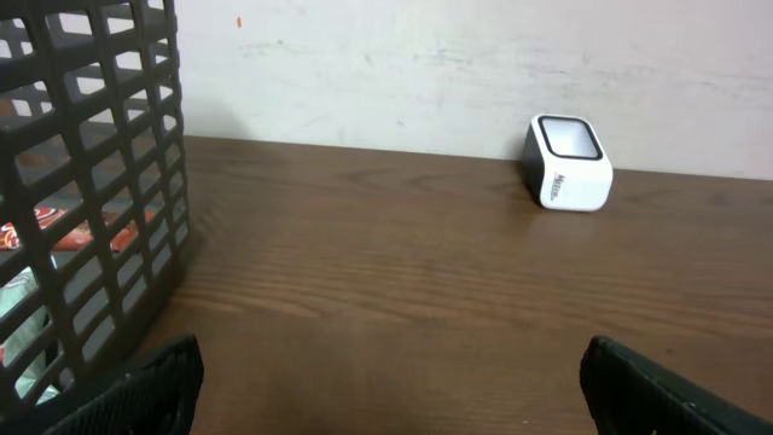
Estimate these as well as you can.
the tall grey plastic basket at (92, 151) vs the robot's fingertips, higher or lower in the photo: higher
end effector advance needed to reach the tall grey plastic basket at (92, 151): 11.4 cm
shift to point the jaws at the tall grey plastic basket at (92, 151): left 14.5 cm / up 1.8 cm
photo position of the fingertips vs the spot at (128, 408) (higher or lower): higher
